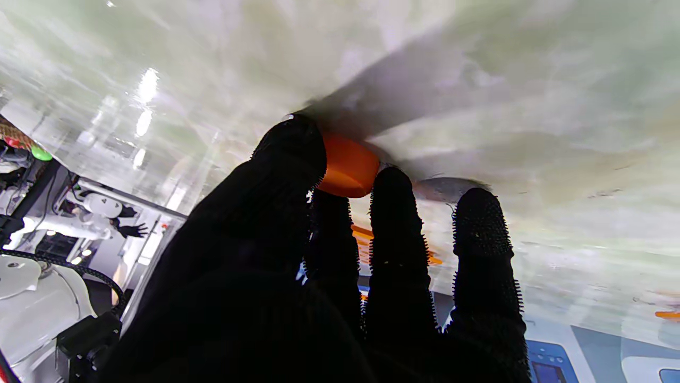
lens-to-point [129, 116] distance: 169 mm.
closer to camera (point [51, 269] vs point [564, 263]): Point [564, 263].
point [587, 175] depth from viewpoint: 86 mm.
